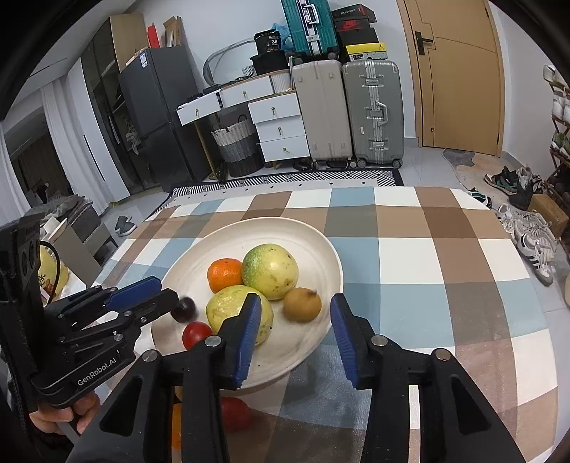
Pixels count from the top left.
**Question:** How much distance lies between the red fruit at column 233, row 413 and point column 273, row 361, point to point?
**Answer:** 2.4in

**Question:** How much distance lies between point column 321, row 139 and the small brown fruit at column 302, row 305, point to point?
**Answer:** 65.7in

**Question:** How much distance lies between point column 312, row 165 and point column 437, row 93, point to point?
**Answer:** 66.9in

